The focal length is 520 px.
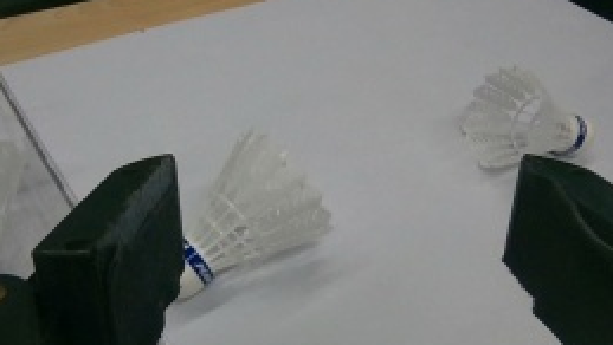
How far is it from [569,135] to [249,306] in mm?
230

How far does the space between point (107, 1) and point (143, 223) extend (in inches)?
17.20

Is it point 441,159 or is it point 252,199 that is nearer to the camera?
point 252,199

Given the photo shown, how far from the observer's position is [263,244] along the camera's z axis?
0.230 meters

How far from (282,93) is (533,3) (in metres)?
0.324

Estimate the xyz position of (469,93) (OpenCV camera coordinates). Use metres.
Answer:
(0.124, -0.059, 0.393)

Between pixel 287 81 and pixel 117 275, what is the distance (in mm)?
311

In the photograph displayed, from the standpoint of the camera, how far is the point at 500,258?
0.899 ft

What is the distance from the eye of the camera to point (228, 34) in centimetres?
41.3

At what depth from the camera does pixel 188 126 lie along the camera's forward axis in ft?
1.064

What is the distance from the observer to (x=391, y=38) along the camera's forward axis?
17.32 inches

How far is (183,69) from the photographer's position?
1.213ft

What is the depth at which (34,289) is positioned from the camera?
0.072 meters

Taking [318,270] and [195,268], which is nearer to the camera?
[195,268]

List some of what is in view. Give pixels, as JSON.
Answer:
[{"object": "clear plastic tray", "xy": [22, 140]}]

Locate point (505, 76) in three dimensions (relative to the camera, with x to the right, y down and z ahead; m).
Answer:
(0.124, -0.059, 0.325)

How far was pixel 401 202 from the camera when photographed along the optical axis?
297 millimetres

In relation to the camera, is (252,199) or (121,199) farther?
(252,199)
